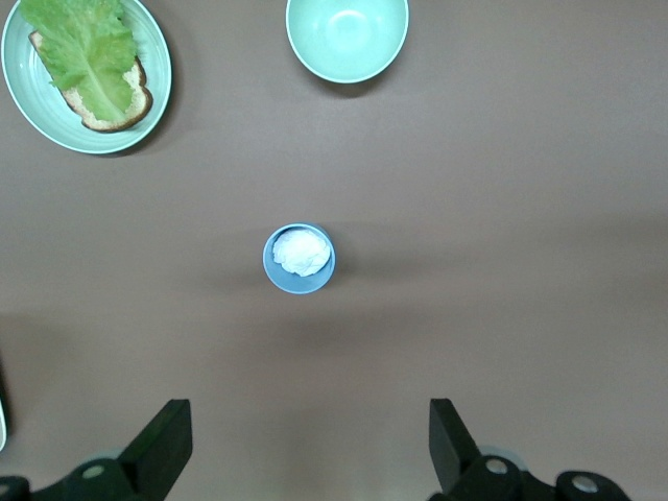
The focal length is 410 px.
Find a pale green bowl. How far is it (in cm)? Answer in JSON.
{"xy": [347, 41], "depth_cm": 48.8}
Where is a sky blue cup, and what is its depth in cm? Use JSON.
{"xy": [295, 284], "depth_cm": 50.6}
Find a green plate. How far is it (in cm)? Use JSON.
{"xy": [38, 99], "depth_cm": 50.1}
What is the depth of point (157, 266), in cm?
55.4
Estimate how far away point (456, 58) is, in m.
0.498
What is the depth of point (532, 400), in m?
0.590
